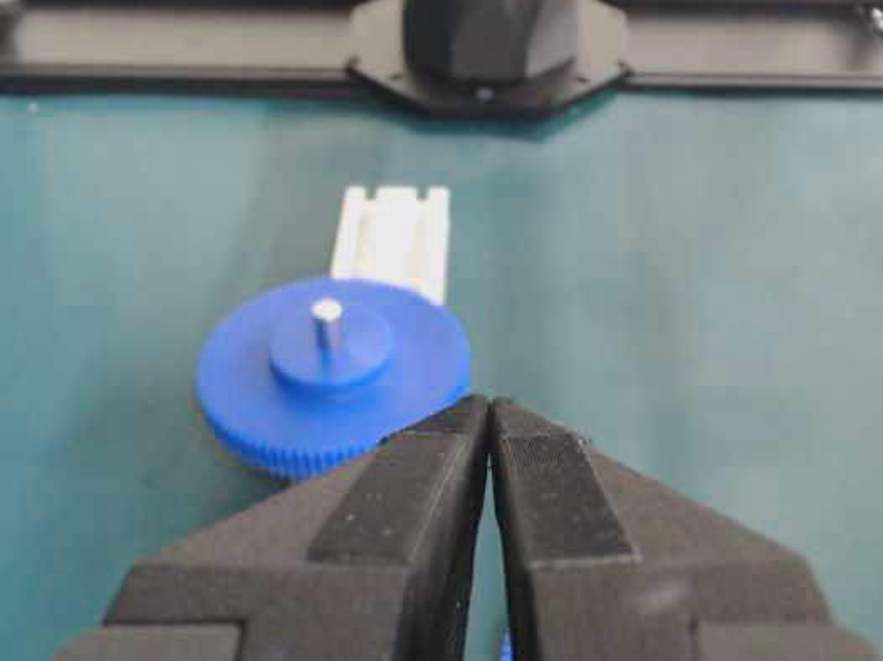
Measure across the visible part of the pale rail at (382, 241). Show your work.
Physical span ~ 6.3 cm
Edges: (336, 239), (446, 245)
Apparent span = sqrt((446 - 336)**2 + (245 - 239)**2) = 110 px
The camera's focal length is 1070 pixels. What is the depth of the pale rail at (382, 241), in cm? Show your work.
Distance from the camera = focal length * physical span / apparent span = 1070 * 6.3 / 110 = 61.3 cm
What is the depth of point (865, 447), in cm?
51.3
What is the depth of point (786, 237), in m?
0.661
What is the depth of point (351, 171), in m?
0.715
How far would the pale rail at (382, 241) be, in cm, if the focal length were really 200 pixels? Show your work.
Distance from the camera = focal length * physical span / apparent span = 200 * 6.3 / 110 = 11.5 cm
